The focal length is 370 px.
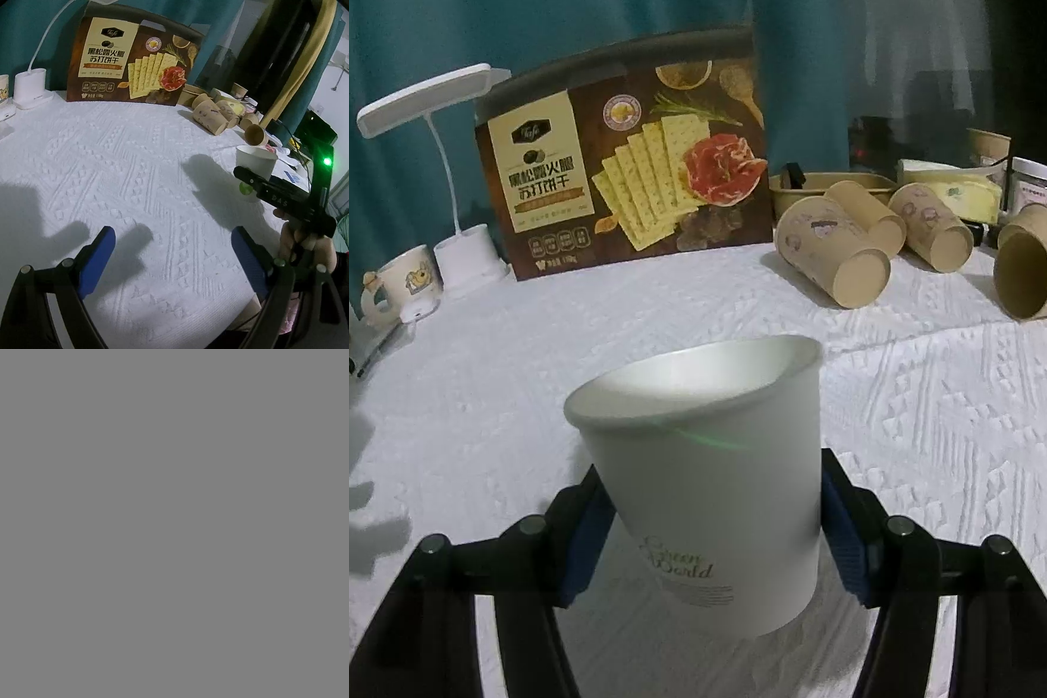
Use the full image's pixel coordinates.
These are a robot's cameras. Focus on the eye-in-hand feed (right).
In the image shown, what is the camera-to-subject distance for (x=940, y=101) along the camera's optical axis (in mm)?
740

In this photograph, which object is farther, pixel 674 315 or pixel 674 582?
pixel 674 315

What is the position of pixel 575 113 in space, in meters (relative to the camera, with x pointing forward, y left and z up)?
(0.315, 0.134, 0.252)

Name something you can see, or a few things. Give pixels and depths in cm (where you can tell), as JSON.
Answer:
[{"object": "glossy cracker box", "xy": [620, 173], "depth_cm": 35.9}, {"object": "white quilted worktop", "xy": [947, 435], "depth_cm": 15.5}, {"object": "white paper cup", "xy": [708, 483], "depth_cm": 6.9}, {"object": "white desk lamp", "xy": [429, 102]}]

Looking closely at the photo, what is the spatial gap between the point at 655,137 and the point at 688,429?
1.188 ft

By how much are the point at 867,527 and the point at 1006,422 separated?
6.15 inches

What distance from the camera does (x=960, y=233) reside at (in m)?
0.264

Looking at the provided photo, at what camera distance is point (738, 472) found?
0.069m

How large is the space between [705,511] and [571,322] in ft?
0.914

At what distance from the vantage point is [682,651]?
0.100 metres

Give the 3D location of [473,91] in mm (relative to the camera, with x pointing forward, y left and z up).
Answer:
(264, 247, 278)

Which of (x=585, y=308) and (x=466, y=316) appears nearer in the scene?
(x=585, y=308)

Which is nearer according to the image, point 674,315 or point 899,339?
point 899,339

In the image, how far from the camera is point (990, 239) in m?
0.321

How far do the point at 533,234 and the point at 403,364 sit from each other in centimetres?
22.1

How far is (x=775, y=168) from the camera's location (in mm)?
449

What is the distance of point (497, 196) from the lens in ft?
1.211

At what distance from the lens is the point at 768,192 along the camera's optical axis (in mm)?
370
